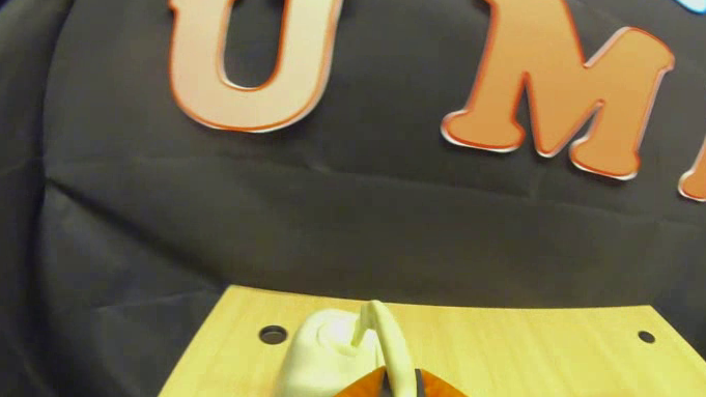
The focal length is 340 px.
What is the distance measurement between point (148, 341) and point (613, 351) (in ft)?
3.539

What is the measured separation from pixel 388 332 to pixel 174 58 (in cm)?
57.3

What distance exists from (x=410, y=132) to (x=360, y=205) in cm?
15.8

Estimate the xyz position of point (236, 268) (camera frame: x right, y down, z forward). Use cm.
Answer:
(-24.9, 16.0, 65.8)

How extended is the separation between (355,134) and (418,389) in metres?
0.423

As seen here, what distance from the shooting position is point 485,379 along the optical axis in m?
0.451

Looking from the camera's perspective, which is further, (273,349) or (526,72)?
(273,349)

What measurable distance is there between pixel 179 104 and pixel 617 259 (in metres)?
0.907

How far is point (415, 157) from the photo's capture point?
0.490 meters

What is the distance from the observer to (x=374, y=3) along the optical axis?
15.57 inches

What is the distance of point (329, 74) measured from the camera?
17.50 inches

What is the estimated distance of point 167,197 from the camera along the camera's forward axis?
1.872 ft

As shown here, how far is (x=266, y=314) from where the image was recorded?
62.5 cm

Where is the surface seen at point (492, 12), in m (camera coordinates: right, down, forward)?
(0.182, -0.311, 0.376)

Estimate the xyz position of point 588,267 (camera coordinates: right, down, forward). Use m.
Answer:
(0.484, 0.152, 0.547)

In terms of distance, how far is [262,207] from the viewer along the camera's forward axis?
56.7 cm

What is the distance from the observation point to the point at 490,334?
0.569 metres

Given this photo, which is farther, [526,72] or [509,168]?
[509,168]

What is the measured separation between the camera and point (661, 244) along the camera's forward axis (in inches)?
19.23

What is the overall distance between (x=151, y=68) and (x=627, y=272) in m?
1.065
